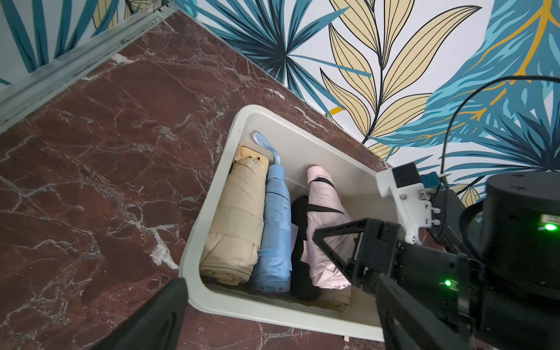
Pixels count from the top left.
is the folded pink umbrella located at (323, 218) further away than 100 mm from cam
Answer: Yep.
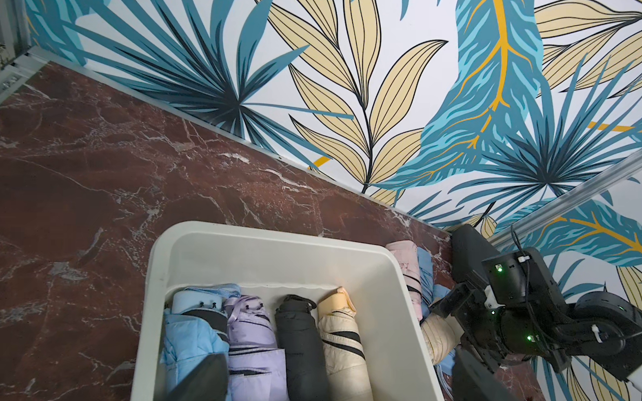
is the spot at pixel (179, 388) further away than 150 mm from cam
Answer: Nope.
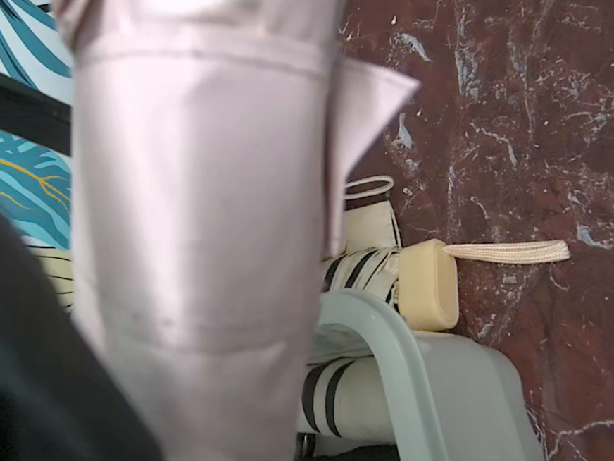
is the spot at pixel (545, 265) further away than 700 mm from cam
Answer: Nope.
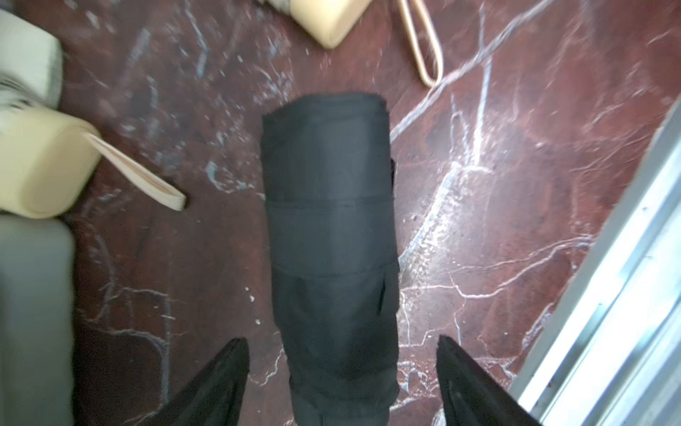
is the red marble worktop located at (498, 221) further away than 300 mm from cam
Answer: Nope.
